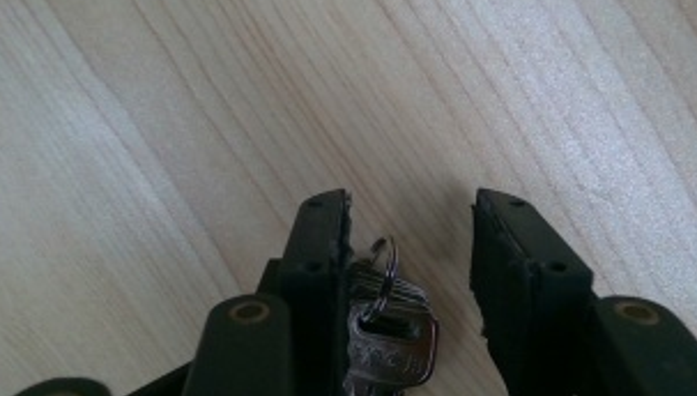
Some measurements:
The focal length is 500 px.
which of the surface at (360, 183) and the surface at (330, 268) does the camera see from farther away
The surface at (360, 183).
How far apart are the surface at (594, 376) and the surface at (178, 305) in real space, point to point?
About 4.0 inches.
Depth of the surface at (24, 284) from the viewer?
About 5.4 inches.
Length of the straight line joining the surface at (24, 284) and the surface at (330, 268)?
About 4.2 inches.
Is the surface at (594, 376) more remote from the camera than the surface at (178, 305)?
No.
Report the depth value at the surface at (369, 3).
About 4.5 inches.
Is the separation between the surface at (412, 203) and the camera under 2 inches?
No.
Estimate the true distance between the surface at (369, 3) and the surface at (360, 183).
About 1.6 inches.
